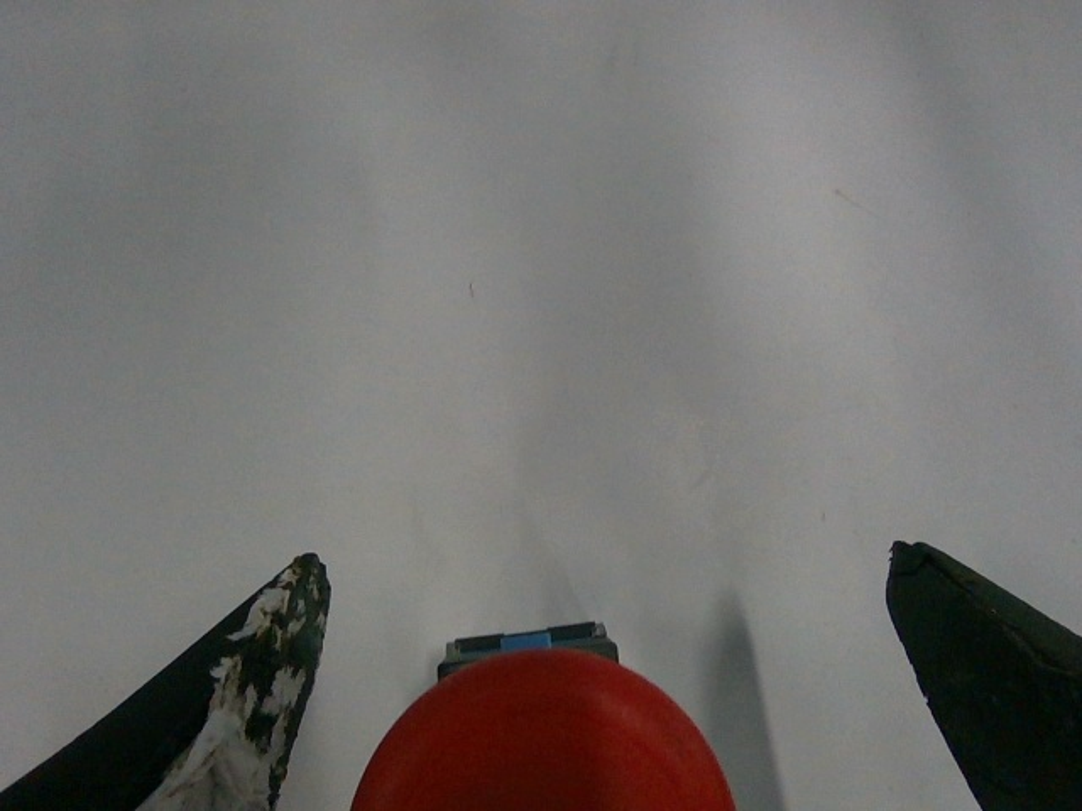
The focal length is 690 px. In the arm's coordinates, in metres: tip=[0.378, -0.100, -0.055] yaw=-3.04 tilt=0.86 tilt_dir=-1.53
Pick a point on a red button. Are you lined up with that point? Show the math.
Red button: at (545, 735)
Where the gripper would land, going straight down: (596, 590)
Error right in the image ≈ -0.012 m
Error up in the image ≈ -0.019 m
Image right, in the arm's axes = (cos(yaw), sin(yaw)) = (cos(-3.04), sin(-3.04)) = (-0.995, -0.101)
Image up, in the arm's axes = (-sin(yaw), cos(yaw)) = (0.101, -0.995)
Move = error right · image right + error up · image up = -0.012 · (-0.995, -0.101) + (-0.019) · (0.101, -0.995) = (0.010, 0.020) m
Target = tip + move = (0.378, -0.100) + (0.010, 0.020) = (0.388, -0.080) m
Length of the move = √(0.010² + 0.020²) = 0.022 m
Lined up (within 0.02 m)? 0.022 ≥ 0.02, so no
